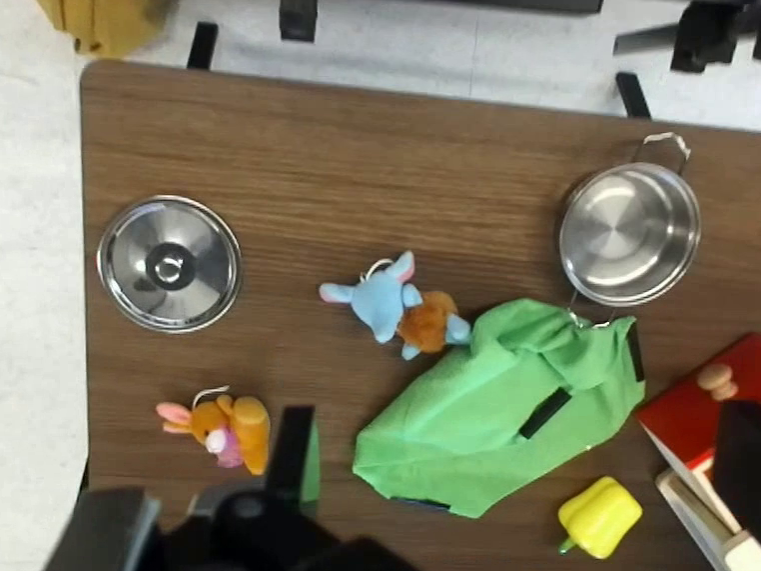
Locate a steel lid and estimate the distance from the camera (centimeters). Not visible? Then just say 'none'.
(168,262), 51.2 cm

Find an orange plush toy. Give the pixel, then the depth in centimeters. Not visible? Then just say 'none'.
(247,428), 53.0 cm

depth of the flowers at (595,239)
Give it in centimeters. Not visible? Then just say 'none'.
none

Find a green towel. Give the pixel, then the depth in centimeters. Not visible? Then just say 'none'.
(475,428), 57.1 cm

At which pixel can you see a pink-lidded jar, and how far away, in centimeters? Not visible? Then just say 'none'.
none

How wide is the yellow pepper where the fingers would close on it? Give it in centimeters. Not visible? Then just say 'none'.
7.5

